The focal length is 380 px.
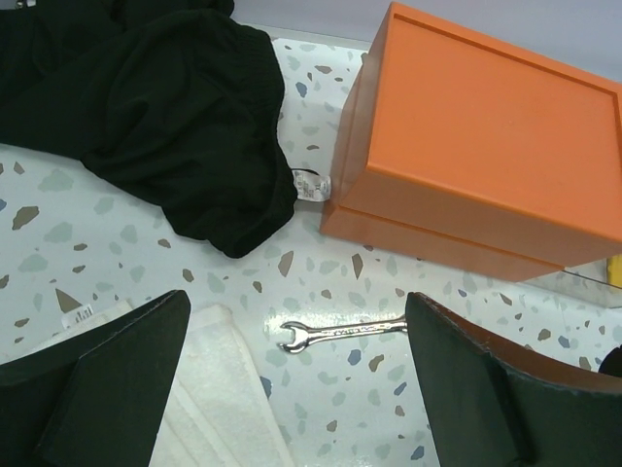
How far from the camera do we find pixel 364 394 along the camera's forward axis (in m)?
0.353

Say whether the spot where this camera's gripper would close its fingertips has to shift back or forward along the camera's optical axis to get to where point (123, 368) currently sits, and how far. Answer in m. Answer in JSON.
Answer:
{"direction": "back", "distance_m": 0.052}

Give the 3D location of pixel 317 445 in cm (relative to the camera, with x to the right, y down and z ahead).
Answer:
(0.0, 18.3, 33.1)

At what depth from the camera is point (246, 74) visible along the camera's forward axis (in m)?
0.404

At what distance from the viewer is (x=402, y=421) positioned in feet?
1.160

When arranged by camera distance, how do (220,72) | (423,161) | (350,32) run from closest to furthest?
1. (423,161)
2. (220,72)
3. (350,32)

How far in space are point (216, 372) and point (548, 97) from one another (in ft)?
1.212

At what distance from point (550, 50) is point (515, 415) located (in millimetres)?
624

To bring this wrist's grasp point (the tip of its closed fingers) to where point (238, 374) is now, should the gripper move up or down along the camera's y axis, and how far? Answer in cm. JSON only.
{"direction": "down", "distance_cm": 9.5}

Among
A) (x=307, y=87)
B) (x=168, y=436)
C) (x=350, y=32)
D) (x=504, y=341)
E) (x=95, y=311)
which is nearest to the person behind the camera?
(x=504, y=341)

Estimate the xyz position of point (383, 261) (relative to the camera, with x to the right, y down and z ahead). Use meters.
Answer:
(0.070, 0.026, 0.400)

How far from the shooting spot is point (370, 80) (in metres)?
0.318

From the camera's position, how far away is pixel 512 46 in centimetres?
32.4

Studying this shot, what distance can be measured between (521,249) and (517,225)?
0.052m

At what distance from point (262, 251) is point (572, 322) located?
0.361 m

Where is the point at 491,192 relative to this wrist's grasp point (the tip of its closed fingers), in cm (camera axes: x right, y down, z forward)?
(13.5, -5.7, 12.7)

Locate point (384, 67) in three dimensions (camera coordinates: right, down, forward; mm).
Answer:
(52, -130, 290)

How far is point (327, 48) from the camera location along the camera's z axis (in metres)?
0.473

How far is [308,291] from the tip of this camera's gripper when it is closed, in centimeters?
22.6

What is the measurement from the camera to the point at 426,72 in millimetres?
298

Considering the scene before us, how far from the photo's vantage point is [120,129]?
1.071ft

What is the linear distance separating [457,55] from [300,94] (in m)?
0.189

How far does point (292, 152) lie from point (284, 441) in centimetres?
28.3

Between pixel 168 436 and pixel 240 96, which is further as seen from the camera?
pixel 240 96

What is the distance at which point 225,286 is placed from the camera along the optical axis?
356 millimetres

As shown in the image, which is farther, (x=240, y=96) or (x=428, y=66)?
(x=240, y=96)
